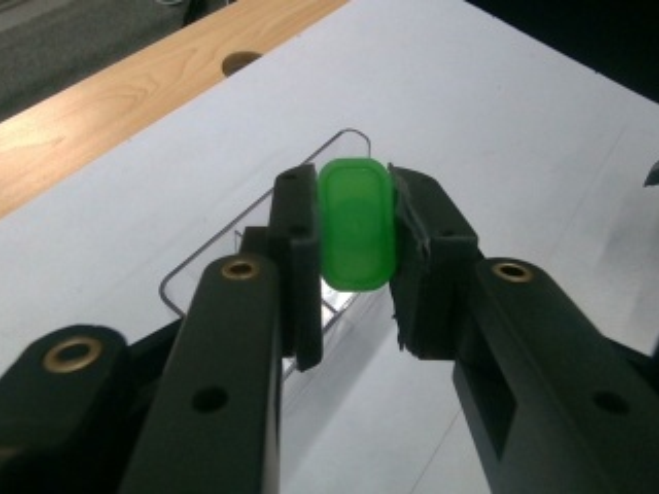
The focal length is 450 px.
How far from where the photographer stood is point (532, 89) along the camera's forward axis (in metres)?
0.439

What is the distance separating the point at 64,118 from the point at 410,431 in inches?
13.81

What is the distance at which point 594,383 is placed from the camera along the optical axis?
0.057 m

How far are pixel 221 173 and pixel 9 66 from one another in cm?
125.2

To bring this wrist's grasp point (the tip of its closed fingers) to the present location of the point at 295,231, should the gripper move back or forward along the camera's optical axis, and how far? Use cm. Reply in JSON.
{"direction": "back", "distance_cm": 2.0}

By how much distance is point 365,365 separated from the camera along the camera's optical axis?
27.0cm

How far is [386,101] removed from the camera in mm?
397

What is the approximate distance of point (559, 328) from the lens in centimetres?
6.7

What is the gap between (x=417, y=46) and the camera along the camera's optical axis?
44.6cm

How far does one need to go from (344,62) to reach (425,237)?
0.370 metres

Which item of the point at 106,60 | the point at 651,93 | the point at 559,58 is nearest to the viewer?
the point at 559,58

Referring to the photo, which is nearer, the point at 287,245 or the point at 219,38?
the point at 287,245

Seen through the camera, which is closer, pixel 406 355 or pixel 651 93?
pixel 406 355

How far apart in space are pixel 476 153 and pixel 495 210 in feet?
0.197

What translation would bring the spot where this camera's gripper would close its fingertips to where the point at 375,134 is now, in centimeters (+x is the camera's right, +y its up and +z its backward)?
(3.6, 8.9, -26.5)

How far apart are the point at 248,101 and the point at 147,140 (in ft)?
0.291

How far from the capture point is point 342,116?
0.378 meters

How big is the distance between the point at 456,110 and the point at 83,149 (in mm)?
316

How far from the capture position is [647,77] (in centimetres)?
56.5

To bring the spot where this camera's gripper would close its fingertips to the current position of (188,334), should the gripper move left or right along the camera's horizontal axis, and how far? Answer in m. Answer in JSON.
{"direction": "left", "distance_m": 0.023}

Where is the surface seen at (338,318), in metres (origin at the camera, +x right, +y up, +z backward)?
(0.006, -0.045, -0.281)

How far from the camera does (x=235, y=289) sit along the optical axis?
0.075 meters

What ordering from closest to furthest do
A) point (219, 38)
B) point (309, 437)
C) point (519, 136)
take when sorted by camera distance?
point (309, 437) < point (519, 136) < point (219, 38)

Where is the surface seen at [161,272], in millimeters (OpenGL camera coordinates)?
(-107, -16, -282)

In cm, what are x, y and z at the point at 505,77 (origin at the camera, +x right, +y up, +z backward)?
(17.4, 16.8, -44.3)

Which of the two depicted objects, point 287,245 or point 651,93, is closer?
point 287,245

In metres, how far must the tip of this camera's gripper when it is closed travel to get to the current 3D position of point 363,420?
0.179
